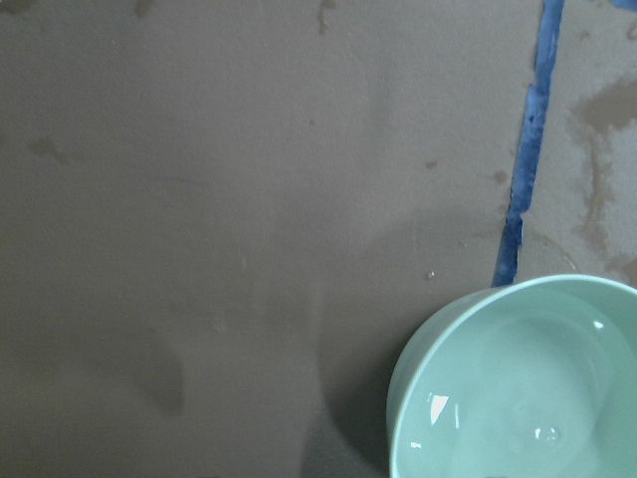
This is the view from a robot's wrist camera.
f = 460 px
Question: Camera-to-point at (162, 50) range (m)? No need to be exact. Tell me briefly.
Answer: 0.18 m, roughly.

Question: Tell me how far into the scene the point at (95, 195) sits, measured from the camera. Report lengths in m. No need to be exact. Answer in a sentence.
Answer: It's about 0.17 m away.

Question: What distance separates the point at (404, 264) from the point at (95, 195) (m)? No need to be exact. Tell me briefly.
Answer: About 0.12 m.

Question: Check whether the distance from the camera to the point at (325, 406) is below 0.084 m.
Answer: No

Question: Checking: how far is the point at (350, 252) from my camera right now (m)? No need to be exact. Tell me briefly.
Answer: Estimated at 0.19 m.

